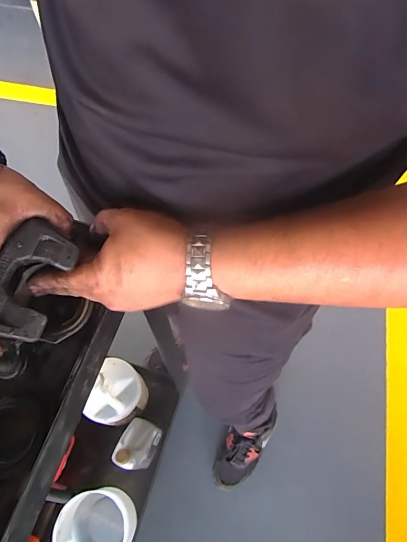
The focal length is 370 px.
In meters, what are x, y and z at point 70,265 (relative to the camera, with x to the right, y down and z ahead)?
(-0.105, -0.004, 0.293)

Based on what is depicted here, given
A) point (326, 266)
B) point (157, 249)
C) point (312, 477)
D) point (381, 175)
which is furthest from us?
point (312, 477)

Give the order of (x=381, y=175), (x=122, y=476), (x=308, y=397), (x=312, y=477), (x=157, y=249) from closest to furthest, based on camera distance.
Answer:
(x=157, y=249) < (x=381, y=175) < (x=122, y=476) < (x=312, y=477) < (x=308, y=397)

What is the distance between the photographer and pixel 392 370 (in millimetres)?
1167

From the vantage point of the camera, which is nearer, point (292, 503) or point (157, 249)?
point (157, 249)

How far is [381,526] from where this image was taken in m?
0.982

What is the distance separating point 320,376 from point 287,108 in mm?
1134

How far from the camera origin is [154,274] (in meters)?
0.283

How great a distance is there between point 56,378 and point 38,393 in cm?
2.1

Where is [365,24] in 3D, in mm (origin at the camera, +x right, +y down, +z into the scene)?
(58, -89, 134)

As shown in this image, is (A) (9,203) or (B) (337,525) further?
(B) (337,525)

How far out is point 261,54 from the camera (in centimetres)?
15.8

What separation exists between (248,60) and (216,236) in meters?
0.132

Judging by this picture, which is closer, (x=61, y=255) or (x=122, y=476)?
(x=61, y=255)

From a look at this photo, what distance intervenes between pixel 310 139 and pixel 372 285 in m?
0.109

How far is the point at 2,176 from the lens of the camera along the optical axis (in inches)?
11.66

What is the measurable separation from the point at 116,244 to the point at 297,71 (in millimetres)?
181

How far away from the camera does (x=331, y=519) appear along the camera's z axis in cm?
98.5

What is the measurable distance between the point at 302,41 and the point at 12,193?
0.239m

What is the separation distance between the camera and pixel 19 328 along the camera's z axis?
0.885 ft

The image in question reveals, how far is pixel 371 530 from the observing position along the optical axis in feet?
3.205

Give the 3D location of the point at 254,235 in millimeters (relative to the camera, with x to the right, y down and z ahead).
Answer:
(36, -26, 265)

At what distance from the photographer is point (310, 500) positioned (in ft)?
3.309
